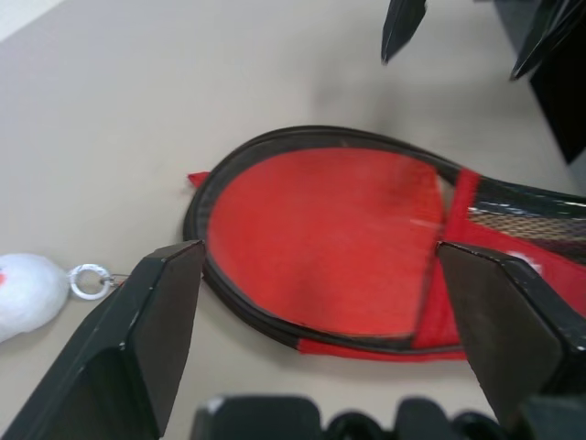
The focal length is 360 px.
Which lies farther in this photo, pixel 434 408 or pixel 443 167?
pixel 443 167

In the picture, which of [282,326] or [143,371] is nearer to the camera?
[143,371]

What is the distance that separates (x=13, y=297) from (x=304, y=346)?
147 mm

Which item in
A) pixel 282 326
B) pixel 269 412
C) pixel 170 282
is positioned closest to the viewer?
pixel 269 412

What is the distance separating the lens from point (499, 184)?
0.736 feet

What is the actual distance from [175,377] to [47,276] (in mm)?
158

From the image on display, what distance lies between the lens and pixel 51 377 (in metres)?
0.06

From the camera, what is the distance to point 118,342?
58 mm

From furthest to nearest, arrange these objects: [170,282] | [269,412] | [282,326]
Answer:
[282,326], [170,282], [269,412]

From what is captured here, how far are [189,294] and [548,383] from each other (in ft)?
0.24

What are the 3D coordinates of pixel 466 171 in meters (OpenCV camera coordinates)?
(0.111, -0.032, 0.230)

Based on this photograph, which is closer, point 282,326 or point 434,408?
point 434,408

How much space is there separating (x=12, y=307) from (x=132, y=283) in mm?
157

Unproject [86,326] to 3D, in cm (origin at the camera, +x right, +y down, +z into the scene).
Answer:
(-3.5, 1.8, 6.1)

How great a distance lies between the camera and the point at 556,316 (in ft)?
0.20

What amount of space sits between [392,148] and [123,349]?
0.22 m

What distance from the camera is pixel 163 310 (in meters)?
0.07

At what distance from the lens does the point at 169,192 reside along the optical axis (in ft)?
0.78

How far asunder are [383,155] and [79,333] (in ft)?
0.71

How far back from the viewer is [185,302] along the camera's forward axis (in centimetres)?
8.4

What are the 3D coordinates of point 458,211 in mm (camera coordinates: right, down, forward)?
(100, -6, 218)

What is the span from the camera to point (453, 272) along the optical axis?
0.312ft

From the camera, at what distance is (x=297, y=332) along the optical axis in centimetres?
17.6
